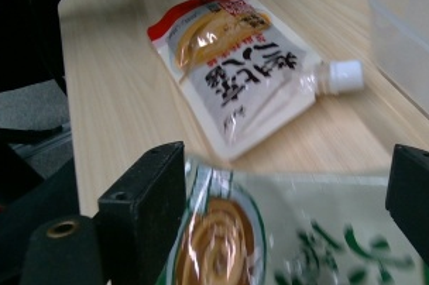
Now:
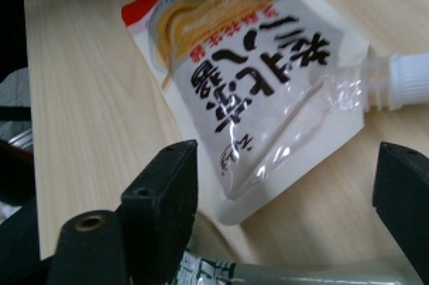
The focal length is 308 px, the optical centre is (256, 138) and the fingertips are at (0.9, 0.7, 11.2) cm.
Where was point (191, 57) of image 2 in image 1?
[207, 64]
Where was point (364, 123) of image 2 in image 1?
[315, 101]
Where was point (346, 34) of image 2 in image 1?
[307, 53]
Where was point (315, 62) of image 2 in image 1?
[287, 67]
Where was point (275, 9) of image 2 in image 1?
[264, 36]
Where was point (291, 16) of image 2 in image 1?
[274, 43]
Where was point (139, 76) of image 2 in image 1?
[159, 76]
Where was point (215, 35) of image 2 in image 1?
[225, 52]
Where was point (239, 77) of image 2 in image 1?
[238, 73]
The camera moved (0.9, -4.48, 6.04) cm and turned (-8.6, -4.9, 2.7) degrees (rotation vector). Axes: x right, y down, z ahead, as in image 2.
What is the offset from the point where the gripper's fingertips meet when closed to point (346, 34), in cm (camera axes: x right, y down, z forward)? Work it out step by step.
Same point in image 1: (307, 53)
Lens distortion: small
Corrected for the turn = (307, 53) rotated by (8.6, 4.9, -2.7) degrees = (333, -5)
Parallax in y = -5 - 34 = -39 px
Pixels from centre = -5 - 138 = -143 px
Depth = (focal length · move down - pixels from centre · move ahead) / parallax = (308 · (-4.48) - (-143) · 6.04) / (-39) = (-1379.84 - (-863.72)) / (-39) = -516.12 / (-39) = 13.2 cm
Right of the camera = (x - centre x) · depth / focal length = (346 - 256) · 13.2 / 308 = 3.9 cm
Down from the camera = (y - centre y) · depth / focal length = (34 - 138) · 13.2 / 308 = -4.5 cm
From the fingertips = (right, down, depth) - fingertips = (3.9, -4.5, 13.2) - (0.9, 0.7, 11.2) = (3.0, -5.2, 2.0) cm
Would the fingertips close on that exact spot? no
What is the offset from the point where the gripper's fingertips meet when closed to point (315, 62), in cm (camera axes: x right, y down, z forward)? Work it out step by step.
Same point in image 1: (287, 67)
Lens distortion: small
Corrected for the turn = (287, 67) rotated by (8.6, 4.9, -2.7) degrees = (311, 13)
Parallax in y = 13 - 62 = -49 px
Pixels from centre = 13 - 138 = -125 px
Depth = (focal length · move down - pixels from centre · move ahead) / parallax = (308 · (-4.48) - (-125) · 6.04) / (-49) = (-1379.84 - (-755)) / (-49) = -624.84 / (-49) = 12.8 cm
Right of the camera = (x - centre x) · depth / focal length = (315 - 256) · 12.8 / 308 = 2.5 cm
Down from the camera = (y - centre y) · depth / focal length = (62 - 138) · 12.8 / 308 = -3.2 cm
From the fingertips = (right, down, depth) - fingertips = (2.5, -3.2, 12.8) - (0.9, 0.7, 11.2) = (1.6, -3.9, 1.6) cm
Would the fingertips close on that exact spot? no
